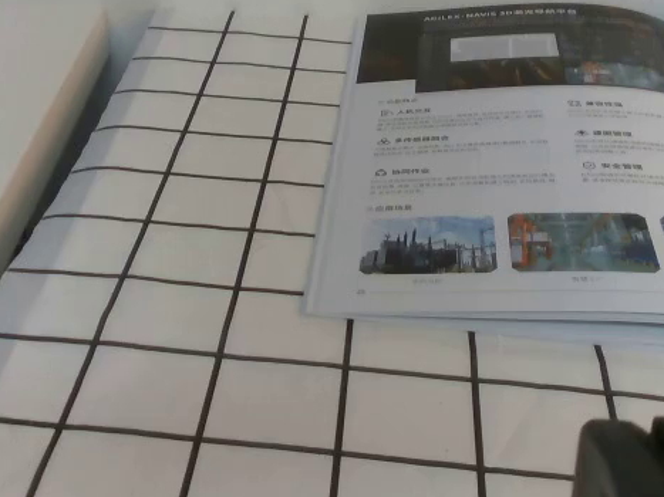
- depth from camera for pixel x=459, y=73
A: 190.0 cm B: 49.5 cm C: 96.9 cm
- B
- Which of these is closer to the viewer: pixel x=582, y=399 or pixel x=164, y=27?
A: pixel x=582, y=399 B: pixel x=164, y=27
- A
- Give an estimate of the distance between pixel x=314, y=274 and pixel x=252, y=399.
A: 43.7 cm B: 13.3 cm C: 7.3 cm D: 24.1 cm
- C
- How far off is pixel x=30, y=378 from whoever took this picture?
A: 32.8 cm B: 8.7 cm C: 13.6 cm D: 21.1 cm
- A
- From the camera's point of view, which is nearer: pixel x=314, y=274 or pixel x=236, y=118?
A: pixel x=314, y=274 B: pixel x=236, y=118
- A
